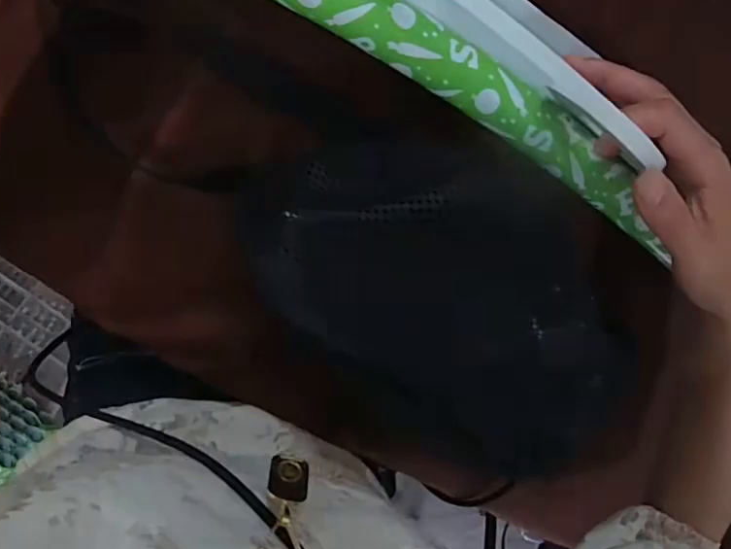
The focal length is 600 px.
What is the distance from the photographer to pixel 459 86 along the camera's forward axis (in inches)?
10.47

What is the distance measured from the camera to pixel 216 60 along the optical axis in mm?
275

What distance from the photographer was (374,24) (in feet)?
0.814

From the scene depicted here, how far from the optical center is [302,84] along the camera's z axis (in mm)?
286

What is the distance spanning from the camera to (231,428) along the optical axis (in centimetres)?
36.5

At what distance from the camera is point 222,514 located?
24.3 centimetres

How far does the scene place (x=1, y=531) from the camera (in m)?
0.179
